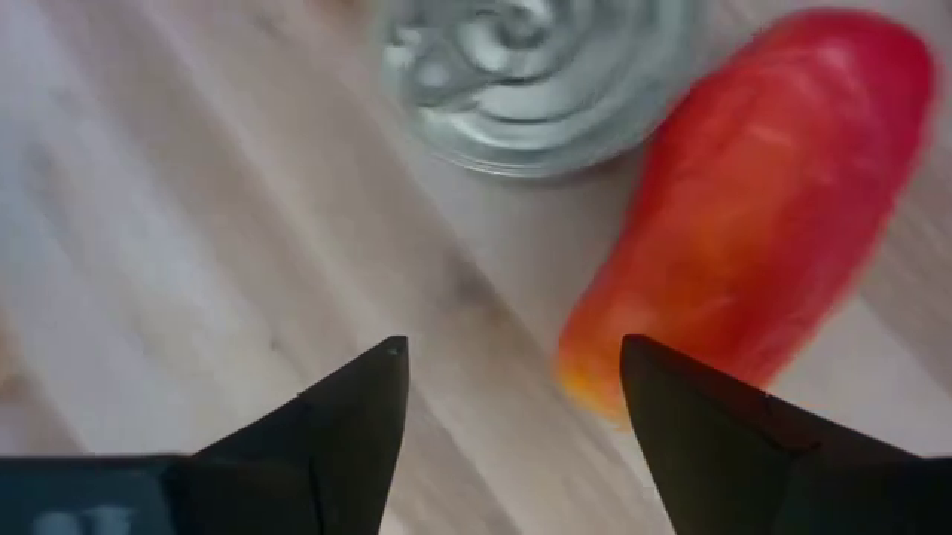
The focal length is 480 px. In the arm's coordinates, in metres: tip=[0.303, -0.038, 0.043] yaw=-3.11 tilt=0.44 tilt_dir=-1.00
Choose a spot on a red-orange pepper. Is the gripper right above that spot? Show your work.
Red-orange pepper: pixel (784, 147)
Spot straight below the gripper: (546, 332)
Error right in the image ≈ 0.055 m
Error up in the image ≈ 0.045 m
Image right, in the arm's axes = (cos(yaw), sin(yaw)) = (cos(-3.11), sin(-3.11)) = (-1.000, -0.032)
Image up, in the arm's axes = (-sin(yaw), cos(yaw)) = (0.032, -1.000)
Move = error right × image right + error up × image up = 0.055 × (-1.000, -0.032) + 0.045 × (0.032, -1.000) = (-0.054, -0.047) m
Goal = tip + move = (0.303, -0.038) + (-0.054, -0.047) = (0.249, -0.085) m
Length of the move = √((-0.054)² + (-0.047)²) = 0.072 m
Lined up (within 0.02 m)? 0.072 ≥ 0.02, so no
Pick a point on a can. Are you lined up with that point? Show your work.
Can: pixel (533, 83)
Spot straight below the gripper: (546, 332)
Error right in the image ≈ 0.001 m
Error up in the image ≈ 0.067 m
Image right, in the arm's axes = (cos(yaw), sin(yaw)) = (cos(-3.11), sin(-3.11)) = (-1.000, -0.032)
Image up, in the arm's axes = (-sin(yaw), cos(yaw)) = (0.032, -1.000)
Move = error right × image right + error up × image up = 0.001 × (-1.000, -0.032) + 0.067 × (0.032, -1.000) = (0.001, -0.067) m
Goal = tip + move = (0.303, -0.038) + (0.001, -0.067) = (0.304, -0.105) m
Length of the move = √(0.001² + (-0.067)²) = 0.067 m
Lined up (within 0.02 m)? 0.067 ≥ 0.02, so no
